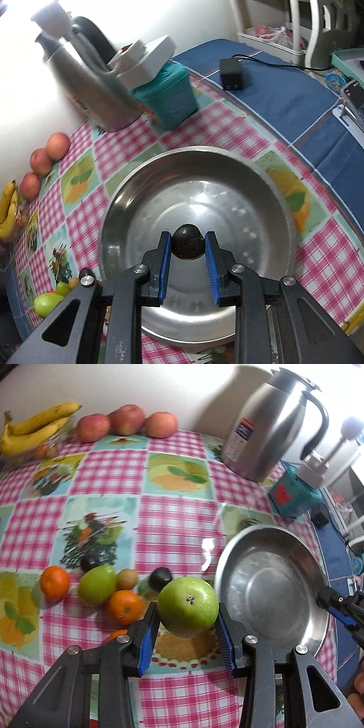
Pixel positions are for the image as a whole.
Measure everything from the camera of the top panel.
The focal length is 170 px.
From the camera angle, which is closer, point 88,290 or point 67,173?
point 88,290

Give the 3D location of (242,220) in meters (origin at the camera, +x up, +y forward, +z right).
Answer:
(-0.044, 0.188, 0.070)

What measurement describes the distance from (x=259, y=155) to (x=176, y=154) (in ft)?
0.361

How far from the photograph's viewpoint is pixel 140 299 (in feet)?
0.197

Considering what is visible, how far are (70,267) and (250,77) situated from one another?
0.505 metres

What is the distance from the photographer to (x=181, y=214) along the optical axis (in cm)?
21.7

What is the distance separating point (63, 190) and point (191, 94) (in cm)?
33.2

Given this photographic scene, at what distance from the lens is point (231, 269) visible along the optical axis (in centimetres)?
7.3

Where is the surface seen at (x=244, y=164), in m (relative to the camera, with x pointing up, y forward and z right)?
(0.020, 0.180, 0.068)

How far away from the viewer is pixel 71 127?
0.403 metres

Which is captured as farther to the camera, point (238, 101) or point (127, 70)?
point (238, 101)

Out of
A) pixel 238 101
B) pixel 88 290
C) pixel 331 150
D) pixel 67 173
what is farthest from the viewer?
pixel 67 173

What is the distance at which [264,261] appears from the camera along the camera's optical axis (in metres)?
0.159

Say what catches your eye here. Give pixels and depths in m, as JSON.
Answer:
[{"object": "small dark fruit", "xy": [187, 246], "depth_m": 0.116}, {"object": "teal box", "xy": [169, 95], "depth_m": 0.219}]

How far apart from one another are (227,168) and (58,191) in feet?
1.230

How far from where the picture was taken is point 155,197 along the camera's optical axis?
236 millimetres

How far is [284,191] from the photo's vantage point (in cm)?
18.2

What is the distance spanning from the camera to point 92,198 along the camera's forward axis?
28.0cm
